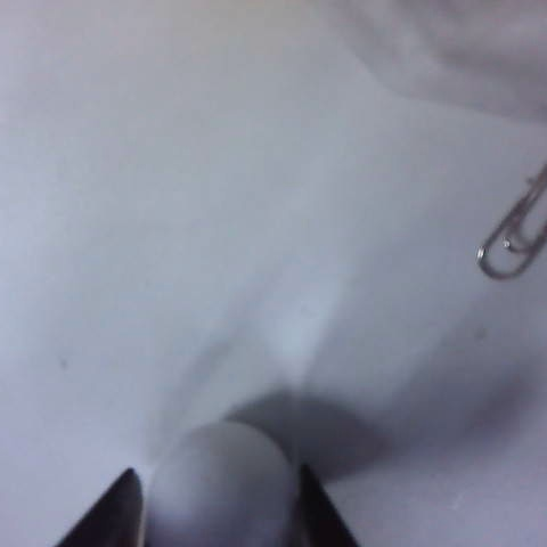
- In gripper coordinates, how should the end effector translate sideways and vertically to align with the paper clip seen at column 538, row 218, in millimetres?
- right by 54 millimetres, then up by 43 millimetres
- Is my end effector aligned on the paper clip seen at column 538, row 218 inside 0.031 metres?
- no
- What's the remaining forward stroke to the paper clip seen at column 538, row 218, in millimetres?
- approximately 20 millimetres
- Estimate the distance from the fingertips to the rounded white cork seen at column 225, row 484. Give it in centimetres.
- approximately 1.1 centimetres
